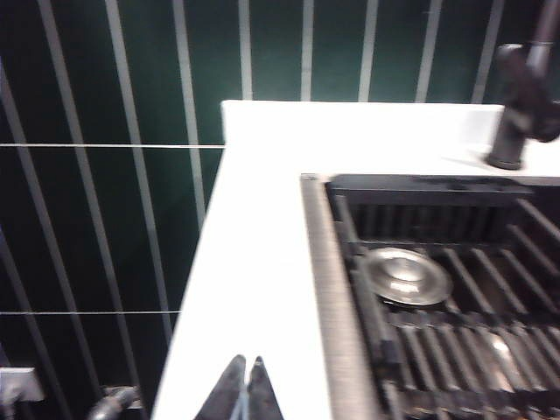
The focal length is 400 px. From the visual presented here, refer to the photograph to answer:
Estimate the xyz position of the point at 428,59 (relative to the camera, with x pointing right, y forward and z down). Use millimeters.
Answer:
(182, 515, -195)

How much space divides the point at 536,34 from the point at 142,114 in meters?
0.479

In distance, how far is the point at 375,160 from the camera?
1.654 ft

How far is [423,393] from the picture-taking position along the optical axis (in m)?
0.285

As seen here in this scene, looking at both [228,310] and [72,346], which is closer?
[228,310]

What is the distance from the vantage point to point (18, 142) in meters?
0.545

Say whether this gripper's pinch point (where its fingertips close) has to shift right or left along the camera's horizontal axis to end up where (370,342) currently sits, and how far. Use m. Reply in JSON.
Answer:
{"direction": "right", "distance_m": 0.063}

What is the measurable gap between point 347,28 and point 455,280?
0.325 m

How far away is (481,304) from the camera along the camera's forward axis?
369mm

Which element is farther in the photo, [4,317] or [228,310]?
[4,317]

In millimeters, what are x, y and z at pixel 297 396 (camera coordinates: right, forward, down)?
(5, 202, 94)

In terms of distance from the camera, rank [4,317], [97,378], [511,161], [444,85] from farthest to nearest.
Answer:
1. [97,378]
2. [4,317]
3. [444,85]
4. [511,161]

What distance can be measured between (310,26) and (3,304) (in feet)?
2.188

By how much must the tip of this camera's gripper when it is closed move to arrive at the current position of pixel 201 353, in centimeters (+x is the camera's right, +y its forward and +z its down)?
(-3.9, 13.1, 4.3)

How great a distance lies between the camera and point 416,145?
0.548 m

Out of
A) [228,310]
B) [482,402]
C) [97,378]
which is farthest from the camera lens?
[97,378]

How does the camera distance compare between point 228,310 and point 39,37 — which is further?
point 39,37

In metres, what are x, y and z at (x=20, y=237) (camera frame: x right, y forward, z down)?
(-0.412, 0.616, 0.041)

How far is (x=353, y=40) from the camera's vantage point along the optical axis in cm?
50.2

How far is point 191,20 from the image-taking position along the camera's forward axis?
19.03 inches

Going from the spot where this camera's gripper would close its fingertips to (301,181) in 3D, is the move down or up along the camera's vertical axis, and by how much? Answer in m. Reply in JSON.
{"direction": "up", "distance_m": 0.070}

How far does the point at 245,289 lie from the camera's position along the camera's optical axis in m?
0.275

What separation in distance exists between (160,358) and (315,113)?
0.535 m

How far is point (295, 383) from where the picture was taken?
0.209 metres

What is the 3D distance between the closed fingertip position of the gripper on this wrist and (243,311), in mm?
164

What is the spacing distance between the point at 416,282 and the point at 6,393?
2.748ft

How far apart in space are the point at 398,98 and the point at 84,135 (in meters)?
0.429
